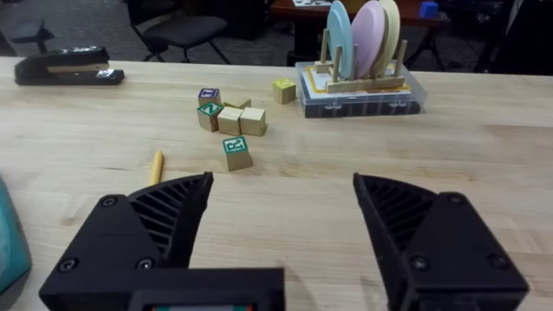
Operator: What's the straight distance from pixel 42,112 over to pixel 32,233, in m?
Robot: roughly 0.261 meters
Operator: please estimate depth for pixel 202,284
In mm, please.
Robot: Looks like 96 millimeters.
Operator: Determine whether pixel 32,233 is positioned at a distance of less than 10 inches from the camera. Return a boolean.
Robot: False
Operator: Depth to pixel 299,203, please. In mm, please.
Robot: Estimated at 370 millimeters.
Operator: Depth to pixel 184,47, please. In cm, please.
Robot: Maybe 185.7 centimeters.
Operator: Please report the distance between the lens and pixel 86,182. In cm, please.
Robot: Approximately 39.3 centimeters.
